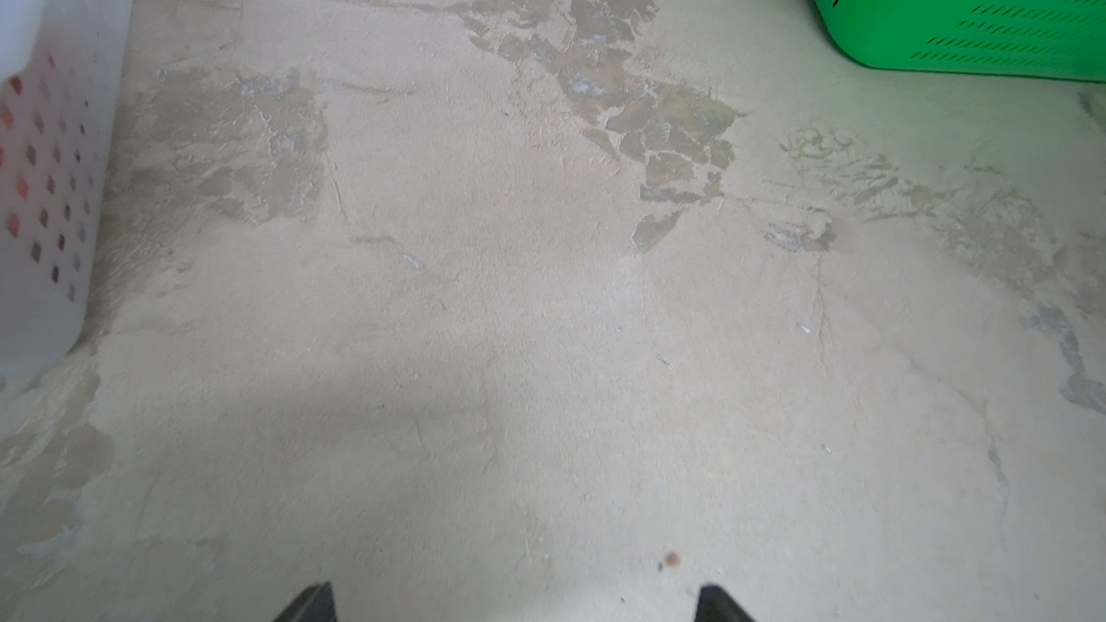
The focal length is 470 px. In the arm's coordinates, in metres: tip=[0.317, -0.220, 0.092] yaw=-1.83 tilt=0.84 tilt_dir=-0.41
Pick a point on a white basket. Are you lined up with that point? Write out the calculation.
White basket: pixel (33, 125)
Where the gripper would land, going straight down: (474, 532)
Gap right in the picture ≈ -0.131 m
Gap up in the picture ≈ 0.104 m
Picture right, in the arm's axes = (cos(yaw), sin(yaw)) = (cos(-1.83), sin(-1.83)) = (-0.256, -0.967)
Picture up, in the arm's axes = (-sin(yaw), cos(yaw)) = (0.967, -0.256)
Move = gap right · picture right + gap up · picture up = -0.131 · (-0.256, -0.967) + 0.104 · (0.967, -0.256) = (0.134, 0.100) m
Target = tip + move = (0.317, -0.220) + (0.134, 0.100) = (0.451, -0.120) m
Length of the move = √(0.134² + 0.100²) = 0.167 m
Lined up (within 0.02 m)? 0.167 ≥ 0.02, so no
